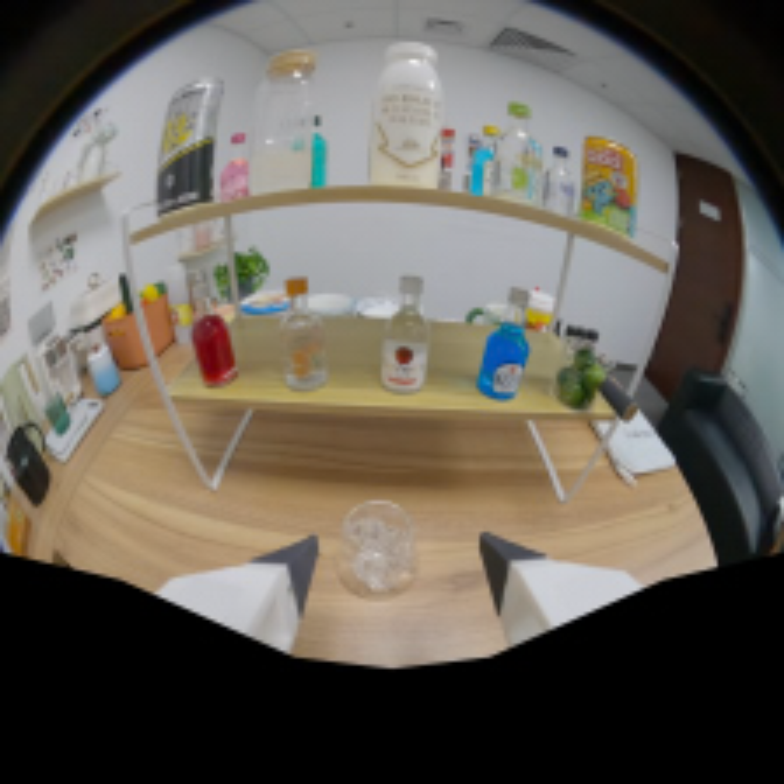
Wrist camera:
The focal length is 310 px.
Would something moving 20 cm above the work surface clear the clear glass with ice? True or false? true
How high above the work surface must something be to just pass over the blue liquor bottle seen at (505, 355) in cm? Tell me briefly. Its top is 24.7 cm up.
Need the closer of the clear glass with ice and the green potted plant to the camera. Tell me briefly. It looks like the clear glass with ice is nearer.
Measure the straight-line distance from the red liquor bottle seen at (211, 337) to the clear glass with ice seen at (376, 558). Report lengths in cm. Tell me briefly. I'd say 24.0 cm.
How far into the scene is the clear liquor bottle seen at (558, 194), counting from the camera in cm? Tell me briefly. The depth is 23.6 cm.
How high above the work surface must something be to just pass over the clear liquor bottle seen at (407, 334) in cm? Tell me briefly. Its top is 25.2 cm up.
